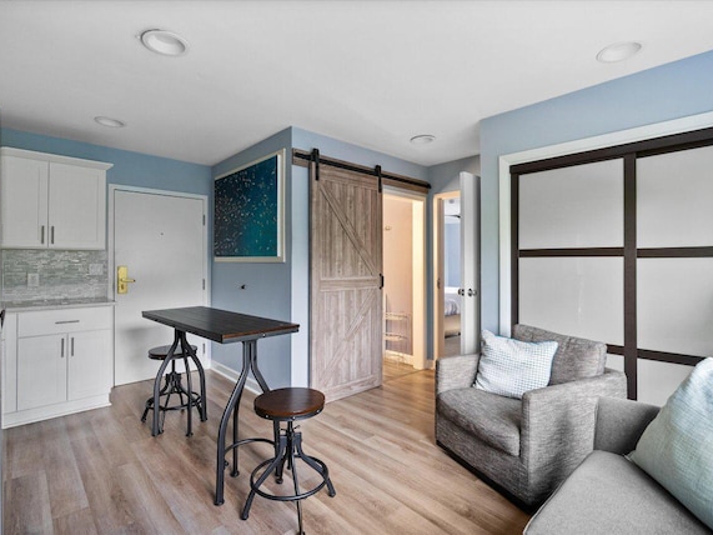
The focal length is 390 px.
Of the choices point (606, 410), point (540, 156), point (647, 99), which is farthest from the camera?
point (540, 156)

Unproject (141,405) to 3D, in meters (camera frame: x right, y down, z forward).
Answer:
(-1.90, 1.22, 3.39)

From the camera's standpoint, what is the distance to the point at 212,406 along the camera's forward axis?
134 inches

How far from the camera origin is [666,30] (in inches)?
79.3

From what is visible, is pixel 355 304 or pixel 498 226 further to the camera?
pixel 355 304

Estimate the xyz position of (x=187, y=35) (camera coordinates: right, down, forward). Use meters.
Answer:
(-0.87, -1.20, 1.98)

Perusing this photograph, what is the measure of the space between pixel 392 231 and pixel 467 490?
11.7ft

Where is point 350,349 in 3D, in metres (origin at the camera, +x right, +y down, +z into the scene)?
(-0.07, 0.80, 3.80)

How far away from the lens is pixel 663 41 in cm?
211

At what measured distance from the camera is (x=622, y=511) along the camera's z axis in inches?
49.5

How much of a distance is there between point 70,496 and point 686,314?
3.60m

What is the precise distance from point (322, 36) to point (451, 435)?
245 cm

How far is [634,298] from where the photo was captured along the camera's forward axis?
252 cm

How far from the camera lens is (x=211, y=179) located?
4.70 m

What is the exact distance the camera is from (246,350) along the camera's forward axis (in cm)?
218

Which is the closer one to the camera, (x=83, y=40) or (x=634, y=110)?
(x=83, y=40)

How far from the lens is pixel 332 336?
11.9ft

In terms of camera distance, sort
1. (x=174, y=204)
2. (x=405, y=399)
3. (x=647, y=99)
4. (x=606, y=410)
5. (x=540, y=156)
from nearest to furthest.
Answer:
(x=606, y=410), (x=647, y=99), (x=540, y=156), (x=405, y=399), (x=174, y=204)

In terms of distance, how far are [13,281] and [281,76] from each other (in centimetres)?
307

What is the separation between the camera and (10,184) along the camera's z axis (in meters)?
3.10

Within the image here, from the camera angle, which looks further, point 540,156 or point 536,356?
point 540,156

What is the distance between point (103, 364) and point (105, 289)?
3.04ft

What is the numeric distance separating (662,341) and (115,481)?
10.9 ft
